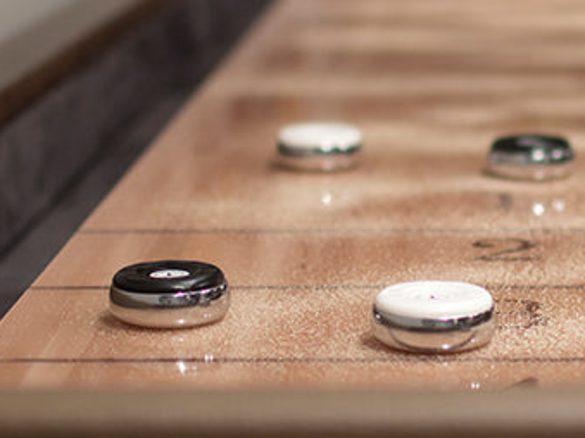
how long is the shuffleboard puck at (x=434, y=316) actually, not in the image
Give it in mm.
58 millimetres.
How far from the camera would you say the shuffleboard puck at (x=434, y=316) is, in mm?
1079 millimetres.
